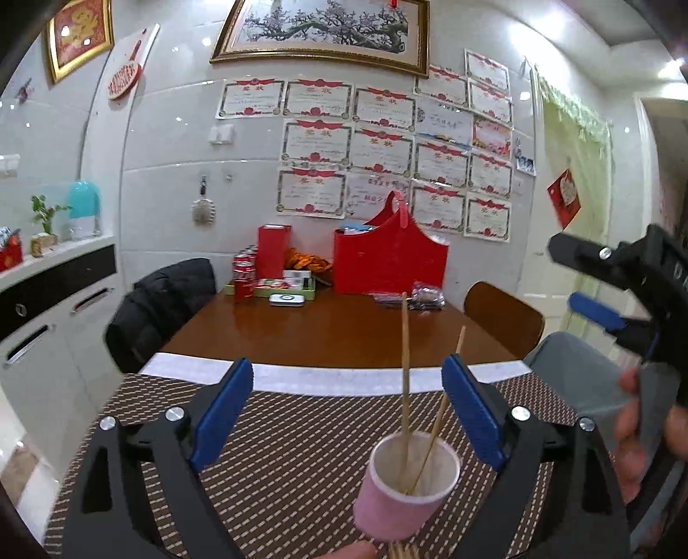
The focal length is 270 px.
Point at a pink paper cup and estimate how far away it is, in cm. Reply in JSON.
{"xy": [378, 513], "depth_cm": 16.8}
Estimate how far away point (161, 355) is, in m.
0.428
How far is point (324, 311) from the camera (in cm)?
75.9
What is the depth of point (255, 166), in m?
0.943
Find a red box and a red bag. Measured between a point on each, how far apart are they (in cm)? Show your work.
Red box: at (273, 237), depth ≈ 90.7 cm
Red bag: at (390, 257), depth ≈ 90.8 cm
Difference across the image ≈ 41.8 cm
Depth difference = 90.8 - 90.7 = 0.1 cm
Straight-line distance = sqrt(difference across the image^2 + depth difference^2) = sqrt(41.8^2 + 0.1^2) = 41.8 cm
